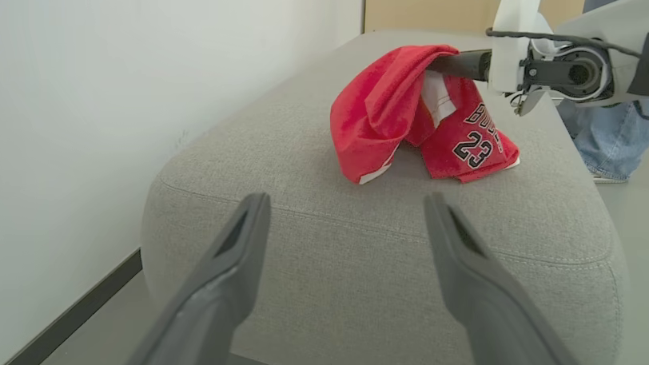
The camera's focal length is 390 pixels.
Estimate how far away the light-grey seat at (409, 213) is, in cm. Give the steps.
Actual size ≈ 51.1 cm
Edges: (177, 155), (624, 267)
Apparent size = √((624 − 177)² + (267 − 155)²) = 461 px
Distance from the camera = focal length × actual size / apparent size = 390 × 51.1 / 461 = 43.2 cm
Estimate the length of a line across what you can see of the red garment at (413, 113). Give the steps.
Actual size ≈ 16.3 cm
Edges: (330, 115), (487, 113)
Apparent size = √((487 − 330)² + (115 − 113)²) = 157 px
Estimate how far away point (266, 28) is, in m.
1.094
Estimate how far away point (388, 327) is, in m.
0.398
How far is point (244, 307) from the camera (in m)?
0.089
